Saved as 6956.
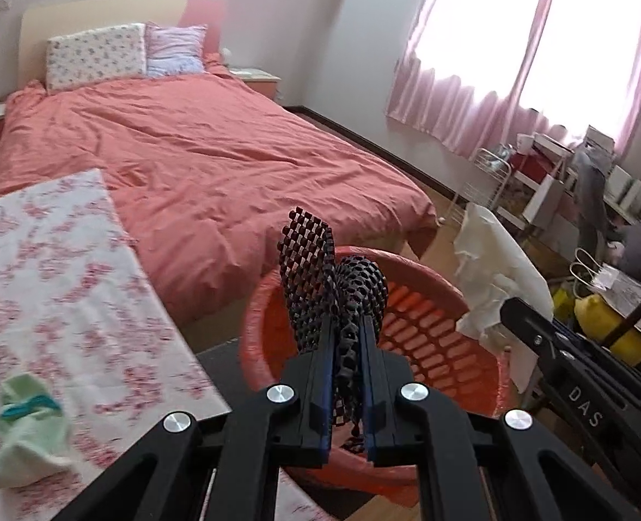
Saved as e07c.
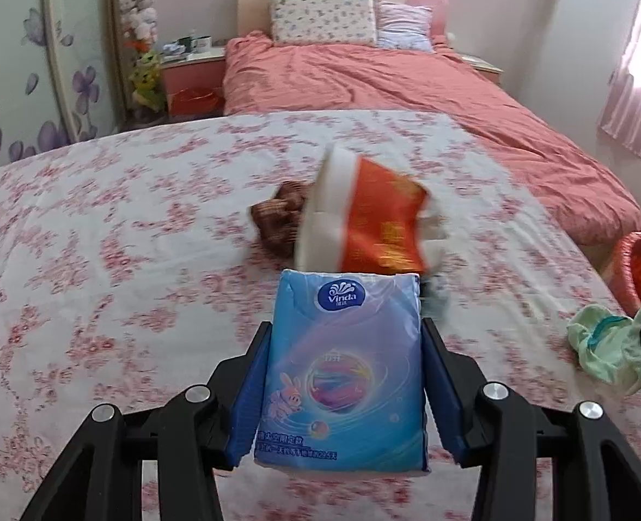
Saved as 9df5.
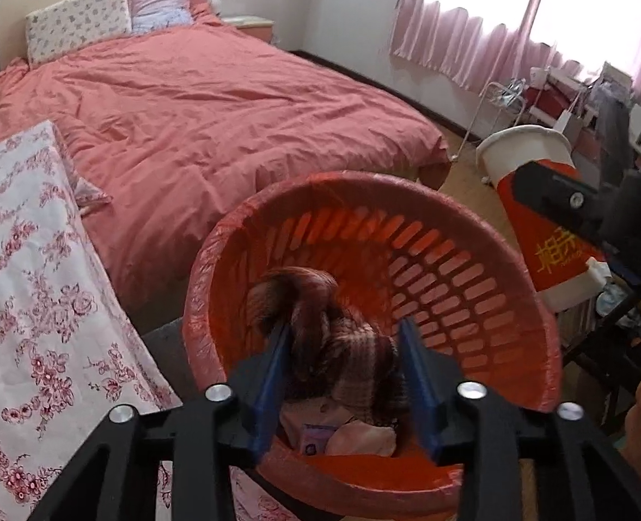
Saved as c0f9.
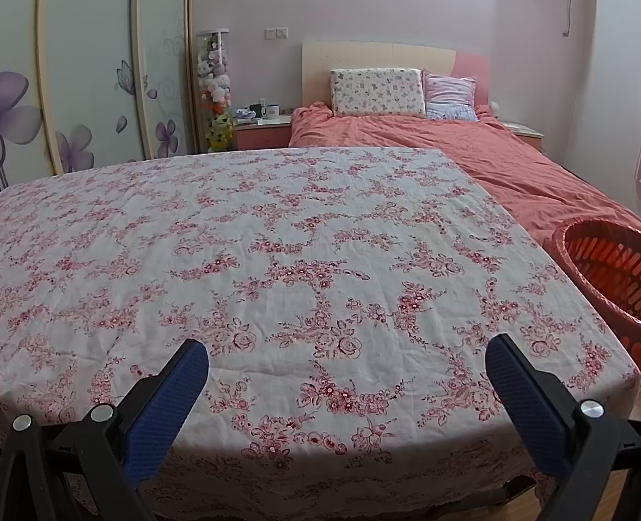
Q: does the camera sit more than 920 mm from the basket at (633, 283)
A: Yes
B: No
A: B
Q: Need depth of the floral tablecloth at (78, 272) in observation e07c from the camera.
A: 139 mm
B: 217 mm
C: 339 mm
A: B
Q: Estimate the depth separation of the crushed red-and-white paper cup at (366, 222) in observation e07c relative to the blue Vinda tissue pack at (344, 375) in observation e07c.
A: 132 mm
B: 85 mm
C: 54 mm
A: B
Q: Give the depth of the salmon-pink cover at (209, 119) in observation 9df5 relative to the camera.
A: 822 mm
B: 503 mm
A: A
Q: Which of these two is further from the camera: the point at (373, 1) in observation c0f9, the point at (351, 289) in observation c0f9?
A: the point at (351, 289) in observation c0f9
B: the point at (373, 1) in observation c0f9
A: B
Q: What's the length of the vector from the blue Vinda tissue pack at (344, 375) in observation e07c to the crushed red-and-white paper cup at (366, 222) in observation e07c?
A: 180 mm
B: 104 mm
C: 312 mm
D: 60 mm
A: B
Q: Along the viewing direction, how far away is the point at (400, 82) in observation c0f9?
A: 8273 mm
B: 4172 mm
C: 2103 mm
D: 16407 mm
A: C
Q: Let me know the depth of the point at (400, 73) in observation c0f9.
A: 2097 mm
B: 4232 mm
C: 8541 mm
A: A
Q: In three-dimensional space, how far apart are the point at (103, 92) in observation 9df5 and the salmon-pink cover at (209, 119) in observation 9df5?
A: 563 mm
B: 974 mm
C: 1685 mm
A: A
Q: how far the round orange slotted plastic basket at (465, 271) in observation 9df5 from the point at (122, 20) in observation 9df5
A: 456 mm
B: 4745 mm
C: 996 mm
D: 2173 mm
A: D
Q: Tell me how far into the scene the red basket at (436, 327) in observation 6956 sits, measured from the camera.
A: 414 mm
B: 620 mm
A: A
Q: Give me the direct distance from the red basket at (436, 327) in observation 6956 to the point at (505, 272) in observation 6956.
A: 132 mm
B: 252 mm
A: B
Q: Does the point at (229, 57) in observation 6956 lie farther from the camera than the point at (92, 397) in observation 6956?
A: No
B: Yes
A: B
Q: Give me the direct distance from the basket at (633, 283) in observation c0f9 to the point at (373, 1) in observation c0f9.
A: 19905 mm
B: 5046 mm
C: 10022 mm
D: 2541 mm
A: D
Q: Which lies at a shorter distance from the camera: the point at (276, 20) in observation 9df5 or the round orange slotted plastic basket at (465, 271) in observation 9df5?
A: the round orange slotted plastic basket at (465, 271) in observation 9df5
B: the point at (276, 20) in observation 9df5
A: A
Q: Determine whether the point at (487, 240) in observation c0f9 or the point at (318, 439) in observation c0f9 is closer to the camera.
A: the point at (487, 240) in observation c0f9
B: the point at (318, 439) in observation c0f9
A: B
